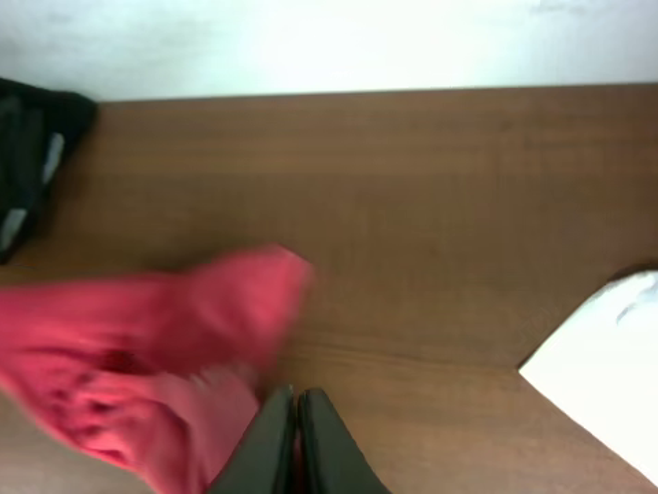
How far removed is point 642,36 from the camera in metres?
0.593

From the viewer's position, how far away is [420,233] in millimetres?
610

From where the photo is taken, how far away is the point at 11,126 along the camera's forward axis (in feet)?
2.110

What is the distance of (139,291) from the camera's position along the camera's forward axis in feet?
1.770

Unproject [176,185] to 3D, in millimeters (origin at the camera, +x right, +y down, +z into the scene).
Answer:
(-240, -96, 679)

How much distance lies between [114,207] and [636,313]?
2.352 feet

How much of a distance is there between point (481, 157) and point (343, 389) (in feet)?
1.225

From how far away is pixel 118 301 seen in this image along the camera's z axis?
1.707 feet

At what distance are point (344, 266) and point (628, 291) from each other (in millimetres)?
334

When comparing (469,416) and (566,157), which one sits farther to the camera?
(566,157)

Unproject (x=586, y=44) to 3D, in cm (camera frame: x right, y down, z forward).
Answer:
(33.8, -26.7, 60.8)

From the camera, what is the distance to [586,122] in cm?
65.0

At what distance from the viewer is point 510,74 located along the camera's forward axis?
664 mm

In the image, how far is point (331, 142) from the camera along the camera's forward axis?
2.232ft

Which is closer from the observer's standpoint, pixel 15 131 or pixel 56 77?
pixel 15 131

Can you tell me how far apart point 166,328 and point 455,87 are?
547 millimetres

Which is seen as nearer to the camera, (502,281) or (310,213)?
(502,281)

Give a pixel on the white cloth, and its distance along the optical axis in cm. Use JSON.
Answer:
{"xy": [642, 358], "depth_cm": 52.3}
